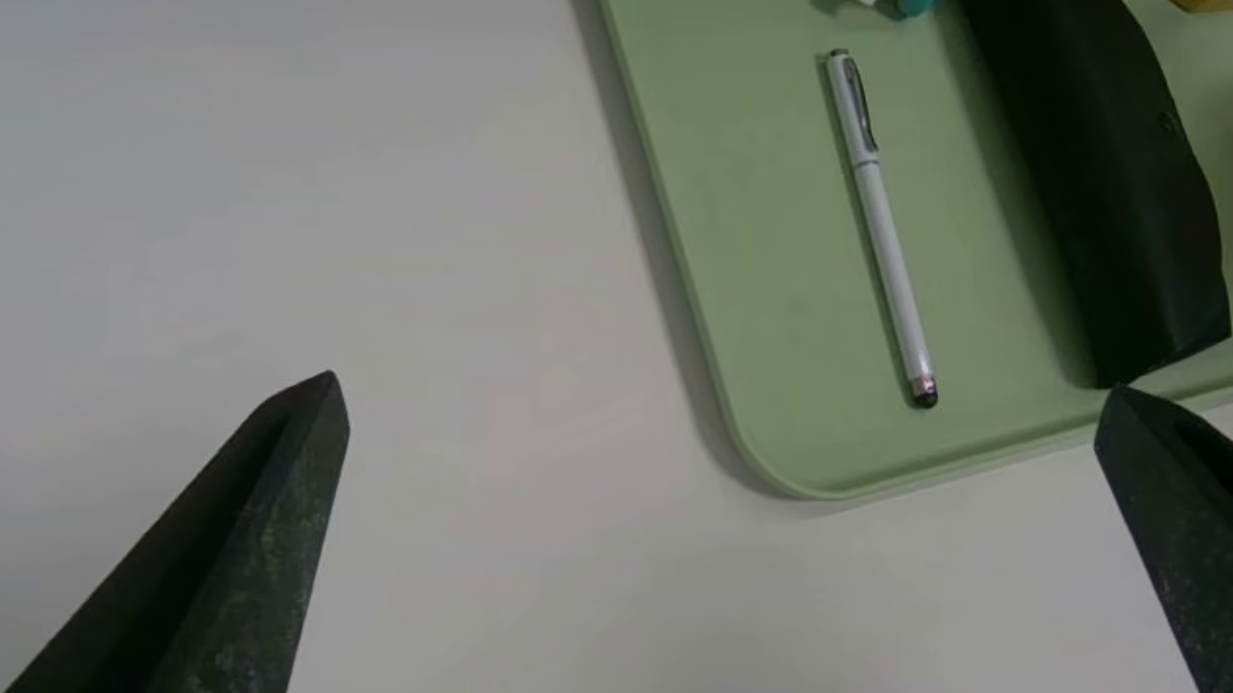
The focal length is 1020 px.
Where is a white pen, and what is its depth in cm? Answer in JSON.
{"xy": [848, 90], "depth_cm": 37.4}
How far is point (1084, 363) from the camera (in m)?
0.383
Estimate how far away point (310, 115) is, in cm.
32.4
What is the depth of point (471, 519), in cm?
30.9
